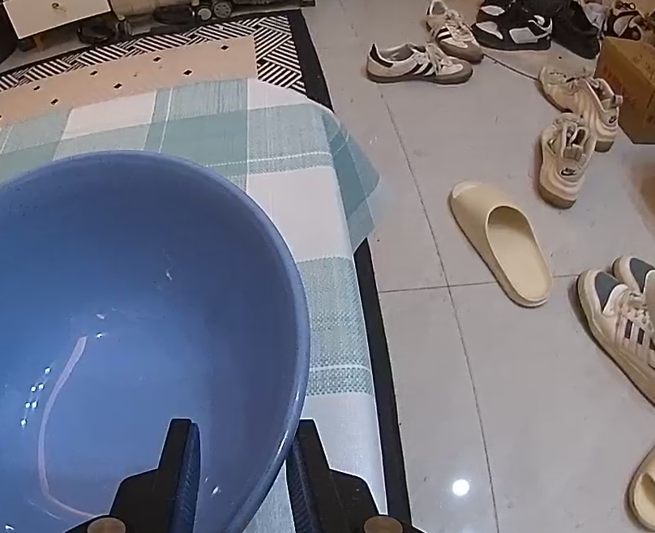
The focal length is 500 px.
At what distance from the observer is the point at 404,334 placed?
2.537 ft

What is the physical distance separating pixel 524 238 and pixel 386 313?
0.298 metres

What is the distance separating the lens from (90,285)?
19.5 centimetres

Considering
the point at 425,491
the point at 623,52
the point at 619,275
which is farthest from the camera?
the point at 623,52

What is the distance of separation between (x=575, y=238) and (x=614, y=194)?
0.661ft

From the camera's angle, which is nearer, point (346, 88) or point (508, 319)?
point (508, 319)

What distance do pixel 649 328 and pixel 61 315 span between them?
792mm

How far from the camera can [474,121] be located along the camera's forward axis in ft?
3.622

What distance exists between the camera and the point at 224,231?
0.569 feet

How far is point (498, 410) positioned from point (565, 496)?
16.9cm

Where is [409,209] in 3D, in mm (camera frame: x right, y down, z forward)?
(157, -108, 934)

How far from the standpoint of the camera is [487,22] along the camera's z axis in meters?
1.353

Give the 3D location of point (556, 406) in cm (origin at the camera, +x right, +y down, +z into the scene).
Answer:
(36.3, 20.4, 69.5)

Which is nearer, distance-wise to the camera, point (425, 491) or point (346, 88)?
point (425, 491)

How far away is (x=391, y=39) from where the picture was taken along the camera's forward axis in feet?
4.438

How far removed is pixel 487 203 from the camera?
0.866m

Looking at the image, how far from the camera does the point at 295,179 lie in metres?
0.312

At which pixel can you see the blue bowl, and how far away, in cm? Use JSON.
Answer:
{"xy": [87, 304], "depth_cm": 19.6}
